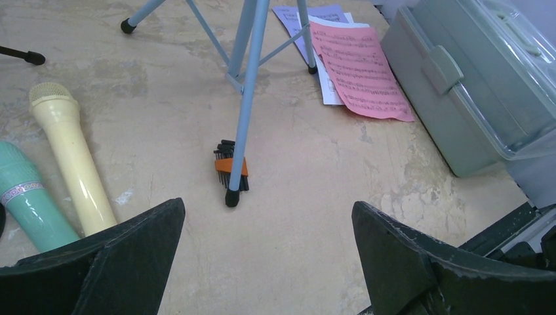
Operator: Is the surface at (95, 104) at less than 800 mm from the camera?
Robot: Yes.
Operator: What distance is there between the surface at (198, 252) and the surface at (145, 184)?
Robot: 114 mm.
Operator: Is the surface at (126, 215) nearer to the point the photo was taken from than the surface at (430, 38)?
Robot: Yes.
